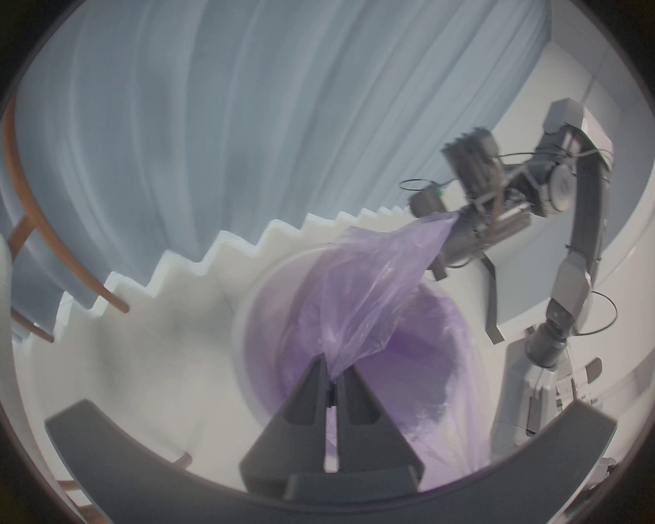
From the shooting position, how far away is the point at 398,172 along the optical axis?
2.893 ft

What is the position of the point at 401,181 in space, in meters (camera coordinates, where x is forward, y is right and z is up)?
(0.998, 0.455, 0.495)

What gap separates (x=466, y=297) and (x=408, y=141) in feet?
3.497

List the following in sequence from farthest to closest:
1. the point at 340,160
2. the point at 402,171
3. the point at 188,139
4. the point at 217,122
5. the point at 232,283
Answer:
the point at 402,171, the point at 340,160, the point at 232,283, the point at 217,122, the point at 188,139

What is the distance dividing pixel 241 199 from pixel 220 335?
38.8cm

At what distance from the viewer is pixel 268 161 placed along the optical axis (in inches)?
14.94

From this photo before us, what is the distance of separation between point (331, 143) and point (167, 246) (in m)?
0.596

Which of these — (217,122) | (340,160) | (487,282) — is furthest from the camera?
(487,282)

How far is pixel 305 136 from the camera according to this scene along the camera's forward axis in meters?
0.471

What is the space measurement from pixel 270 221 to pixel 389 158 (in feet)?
1.968

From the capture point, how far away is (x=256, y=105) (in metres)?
0.288

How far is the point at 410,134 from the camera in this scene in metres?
0.626

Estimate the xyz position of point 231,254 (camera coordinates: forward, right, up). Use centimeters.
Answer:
(58.2, -33.8, 2.7)

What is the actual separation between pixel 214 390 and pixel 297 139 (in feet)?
2.381

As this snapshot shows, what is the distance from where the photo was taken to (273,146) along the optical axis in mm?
352

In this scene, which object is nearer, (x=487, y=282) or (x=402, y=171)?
(x=402, y=171)

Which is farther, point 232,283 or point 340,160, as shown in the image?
point 340,160

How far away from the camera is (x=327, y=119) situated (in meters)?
0.427

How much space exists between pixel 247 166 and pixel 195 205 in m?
0.159

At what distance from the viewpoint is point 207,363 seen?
0.366 metres

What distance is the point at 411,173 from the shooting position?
3.205 ft

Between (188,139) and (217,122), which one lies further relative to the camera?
(217,122)

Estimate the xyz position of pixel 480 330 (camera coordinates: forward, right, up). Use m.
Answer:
(0.893, 0.996, -0.446)
